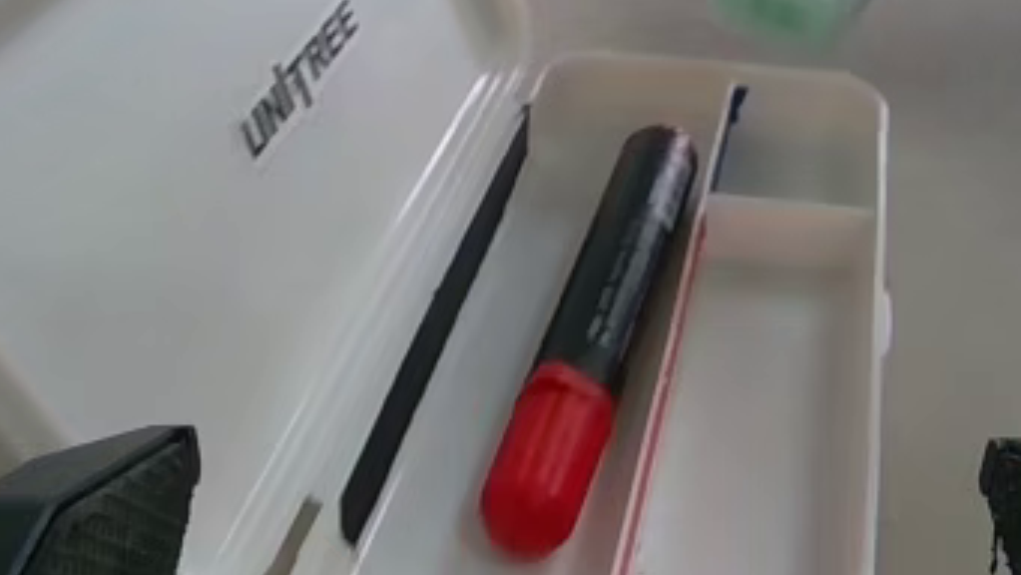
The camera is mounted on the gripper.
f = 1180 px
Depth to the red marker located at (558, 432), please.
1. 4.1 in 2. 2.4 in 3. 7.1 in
3
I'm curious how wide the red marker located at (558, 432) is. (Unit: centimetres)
1.4 cm
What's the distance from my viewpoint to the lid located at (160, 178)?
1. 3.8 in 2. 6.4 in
2
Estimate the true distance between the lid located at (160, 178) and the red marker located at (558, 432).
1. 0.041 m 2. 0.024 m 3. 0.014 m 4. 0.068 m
4
